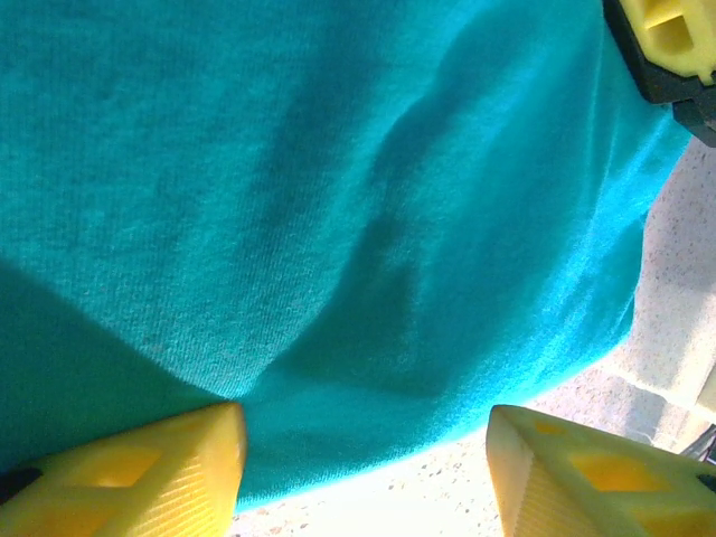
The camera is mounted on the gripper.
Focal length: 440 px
Query: distance from camera to the surface at (709, 333)? Use millimetres.
Result: approx. 370 mm
Query: depth of the surface at (455, 427)
Use millimetres.
Result: approx. 133 mm
Query: Is distance camera to the surface at (672, 93) smaller than 200 mm? Yes or no?
Result: yes
Query: what depth is the surface at (154, 105) at
Use millimetres.
Result: approx. 65 mm
Query: Which sits further from the lens, the surface at (497, 19) or the surface at (237, 200)?
Result: the surface at (497, 19)
